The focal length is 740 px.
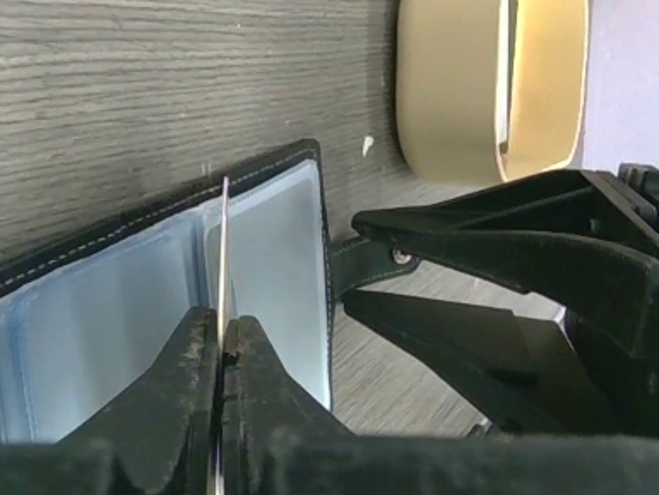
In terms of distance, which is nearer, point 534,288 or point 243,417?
point 243,417

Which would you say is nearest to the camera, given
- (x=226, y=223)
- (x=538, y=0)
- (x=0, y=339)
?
(x=0, y=339)

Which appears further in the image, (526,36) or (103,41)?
(526,36)

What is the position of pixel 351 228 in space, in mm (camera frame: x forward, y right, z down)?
(281, 7, -7)

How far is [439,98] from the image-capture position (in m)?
0.29

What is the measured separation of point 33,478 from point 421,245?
0.22m

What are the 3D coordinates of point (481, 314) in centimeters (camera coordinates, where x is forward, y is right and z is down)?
(26.5, 5.1, 2.3)

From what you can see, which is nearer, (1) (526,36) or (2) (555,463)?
(2) (555,463)

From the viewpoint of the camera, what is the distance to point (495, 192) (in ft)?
0.86

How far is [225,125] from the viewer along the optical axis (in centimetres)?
20.1

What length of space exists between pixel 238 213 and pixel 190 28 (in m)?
0.05

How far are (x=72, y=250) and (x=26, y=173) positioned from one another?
1.8 cm

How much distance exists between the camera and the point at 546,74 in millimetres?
436

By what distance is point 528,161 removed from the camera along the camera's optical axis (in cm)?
42.3

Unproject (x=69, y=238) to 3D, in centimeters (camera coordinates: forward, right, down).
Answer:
(14.7, -5.4, -0.2)

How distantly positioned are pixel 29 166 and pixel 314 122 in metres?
0.12

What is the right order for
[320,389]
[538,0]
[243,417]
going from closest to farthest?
[243,417]
[320,389]
[538,0]

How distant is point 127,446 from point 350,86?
0.684ft

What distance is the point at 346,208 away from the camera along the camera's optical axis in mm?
275

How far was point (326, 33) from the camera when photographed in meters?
0.25

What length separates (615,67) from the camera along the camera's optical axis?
0.73m

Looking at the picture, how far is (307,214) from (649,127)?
608 mm

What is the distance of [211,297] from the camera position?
184mm
